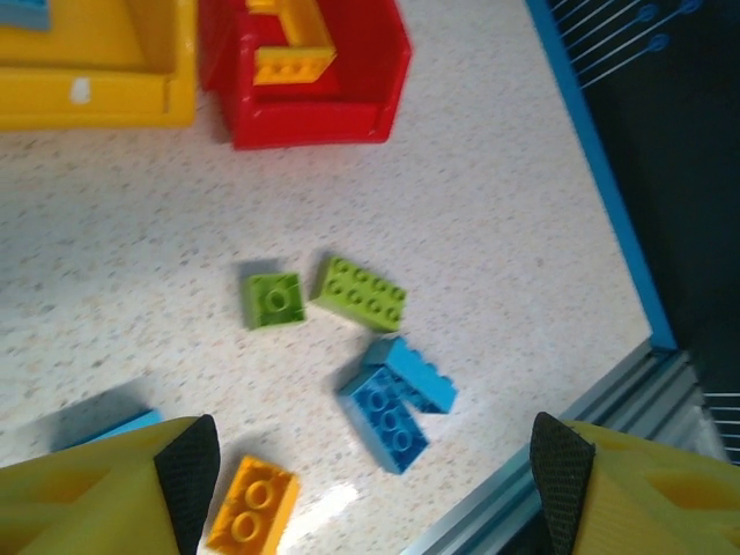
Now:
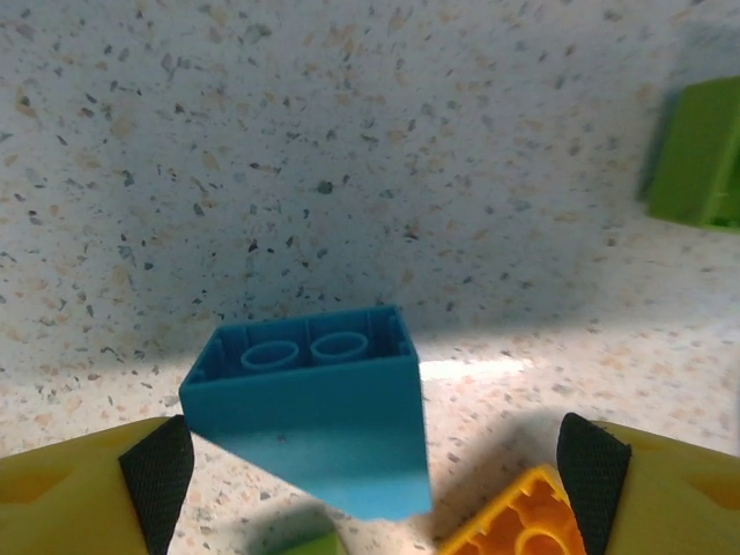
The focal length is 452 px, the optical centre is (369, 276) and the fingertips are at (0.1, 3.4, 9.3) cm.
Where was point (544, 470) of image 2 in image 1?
[252, 451]
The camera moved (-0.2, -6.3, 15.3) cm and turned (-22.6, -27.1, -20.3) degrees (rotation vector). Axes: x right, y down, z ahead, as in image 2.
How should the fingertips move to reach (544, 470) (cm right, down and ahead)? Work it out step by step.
Match in image 1: (252, 451)
Lens distortion: small
Corrected for the turn = (252, 451) rotated by (22.6, 27.1, 20.3) degrees = (450, 253)
Parallax in y = 253 - 470 = -217 px
Pixels from centre = 253 - 276 = -23 px
Depth = (focal length * move down - pixels from centre * move ahead) / parallax = (452 * (-6.3) - (-23) * 15.3) / (-217) = (-2847.6 - (-351.9)) / (-217) = -2495.7 / (-217) = 11.5 cm
Right of the camera = (x - centre x) * depth / focal length = (544 - 369) * 11.5 / 452 = 4.5 cm
Down from the camera = (y - centre y) * depth / focal length = (470 - 276) * 11.5 / 452 = 4.9 cm
From the fingertips = (right, down, depth) - fingertips = (4.5, 4.9, 11.5) - (0.1, 3.4, 9.3) = (4.4, 1.5, 2.2) cm
If I closed now, would that point be between the fingertips? no
